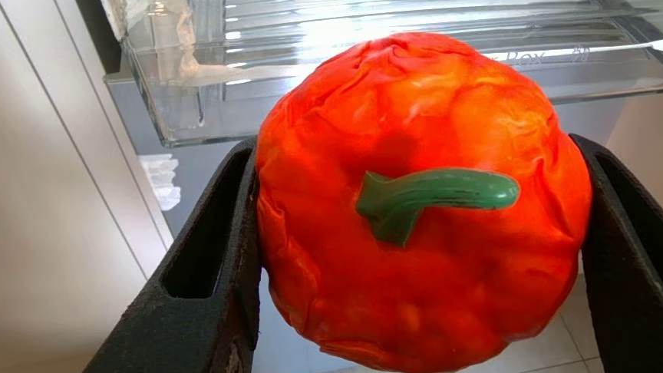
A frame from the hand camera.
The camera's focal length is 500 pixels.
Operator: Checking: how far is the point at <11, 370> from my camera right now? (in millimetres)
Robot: 1031 millimetres
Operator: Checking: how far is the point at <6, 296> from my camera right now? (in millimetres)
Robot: 854 millimetres
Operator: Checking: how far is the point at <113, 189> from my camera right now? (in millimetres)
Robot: 713 millimetres
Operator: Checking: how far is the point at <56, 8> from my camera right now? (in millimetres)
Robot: 522 millimetres
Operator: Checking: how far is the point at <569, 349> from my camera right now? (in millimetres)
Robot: 1067 millimetres
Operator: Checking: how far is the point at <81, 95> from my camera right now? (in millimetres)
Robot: 598 millimetres
